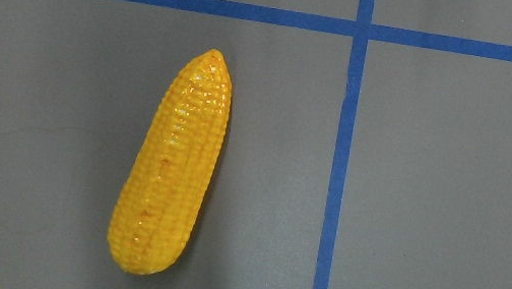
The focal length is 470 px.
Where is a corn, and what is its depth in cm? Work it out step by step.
Location: (172, 166)
Edges: (132, 272), (219, 52)
Apparent size = √((219 - 132)² + (272 - 52)²) = 237 px
Real size ≈ 13.5 cm
Depth = focal length · real size / apparent size = 470 · 13.5 / 237 = 26.8 cm
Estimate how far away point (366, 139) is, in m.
0.312
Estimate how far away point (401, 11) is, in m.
0.305
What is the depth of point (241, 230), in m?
0.312
